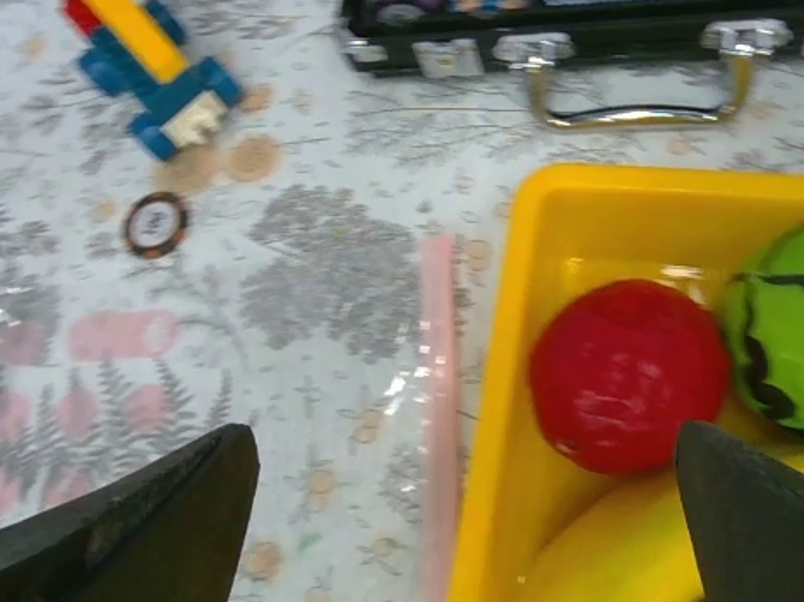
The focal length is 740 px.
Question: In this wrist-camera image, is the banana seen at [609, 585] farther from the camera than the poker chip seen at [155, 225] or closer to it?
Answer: Closer.

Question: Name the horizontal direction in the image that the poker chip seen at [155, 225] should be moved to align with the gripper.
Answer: Right.

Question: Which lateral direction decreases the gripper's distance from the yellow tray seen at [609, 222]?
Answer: Right.

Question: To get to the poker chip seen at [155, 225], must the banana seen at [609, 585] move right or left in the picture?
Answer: Left.

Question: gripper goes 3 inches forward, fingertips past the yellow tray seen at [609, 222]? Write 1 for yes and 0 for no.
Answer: 0

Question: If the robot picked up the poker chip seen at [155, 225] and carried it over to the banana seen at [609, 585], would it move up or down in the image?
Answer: Down.

